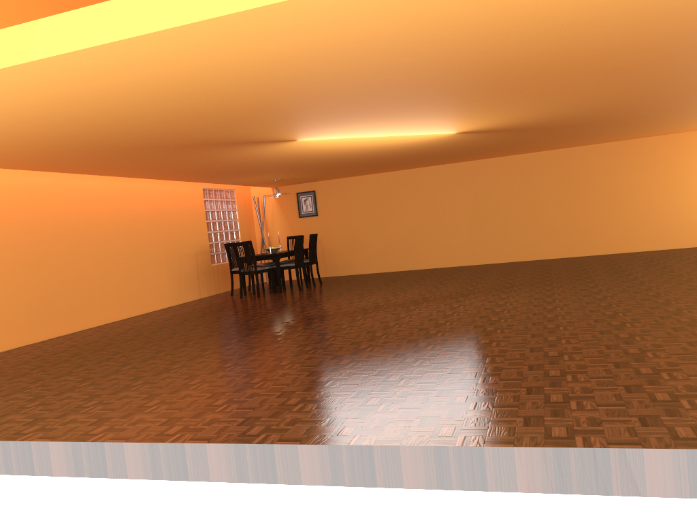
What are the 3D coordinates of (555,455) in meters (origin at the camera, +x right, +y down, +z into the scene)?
(0.73, 0.68, 2.11)

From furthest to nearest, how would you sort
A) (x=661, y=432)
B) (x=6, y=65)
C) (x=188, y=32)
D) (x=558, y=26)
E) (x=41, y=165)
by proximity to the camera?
(x=41, y=165)
(x=558, y=26)
(x=6, y=65)
(x=188, y=32)
(x=661, y=432)

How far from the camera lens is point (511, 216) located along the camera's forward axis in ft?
32.1

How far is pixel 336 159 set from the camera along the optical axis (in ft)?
25.2

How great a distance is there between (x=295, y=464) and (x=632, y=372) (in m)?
1.69

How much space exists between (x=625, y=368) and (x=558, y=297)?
262 cm

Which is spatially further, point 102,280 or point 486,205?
point 486,205

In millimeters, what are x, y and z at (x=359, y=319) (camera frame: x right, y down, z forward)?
(103, 526, 5521)

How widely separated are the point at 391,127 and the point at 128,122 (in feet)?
7.75

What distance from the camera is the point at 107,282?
7.34 metres

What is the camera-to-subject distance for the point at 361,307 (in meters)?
6.30

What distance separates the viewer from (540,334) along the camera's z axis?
4.01m

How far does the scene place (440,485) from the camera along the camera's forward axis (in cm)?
225

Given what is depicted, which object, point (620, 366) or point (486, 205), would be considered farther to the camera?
point (486, 205)

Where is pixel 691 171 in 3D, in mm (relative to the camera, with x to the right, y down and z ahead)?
(5084, -1328, 8955)

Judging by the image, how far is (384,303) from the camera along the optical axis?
6422mm

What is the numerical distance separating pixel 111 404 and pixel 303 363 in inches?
46.2

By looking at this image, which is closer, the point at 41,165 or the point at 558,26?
the point at 558,26

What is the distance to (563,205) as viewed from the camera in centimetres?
954

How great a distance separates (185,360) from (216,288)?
5.39m

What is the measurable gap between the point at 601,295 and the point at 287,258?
21.6 feet

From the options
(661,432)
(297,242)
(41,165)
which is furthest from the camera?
(297,242)

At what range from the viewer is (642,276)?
252 inches
